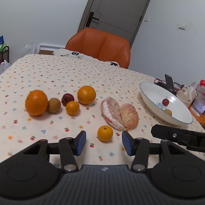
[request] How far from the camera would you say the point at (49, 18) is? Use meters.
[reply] 1.15 meters
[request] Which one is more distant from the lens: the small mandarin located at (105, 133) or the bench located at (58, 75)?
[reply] the bench
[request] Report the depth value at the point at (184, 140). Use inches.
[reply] 4 inches
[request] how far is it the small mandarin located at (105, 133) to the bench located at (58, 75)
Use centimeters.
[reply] 23 centimeters
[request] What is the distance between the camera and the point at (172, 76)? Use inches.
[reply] 41 inches
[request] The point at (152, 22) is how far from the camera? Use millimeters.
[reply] 1259 millimeters
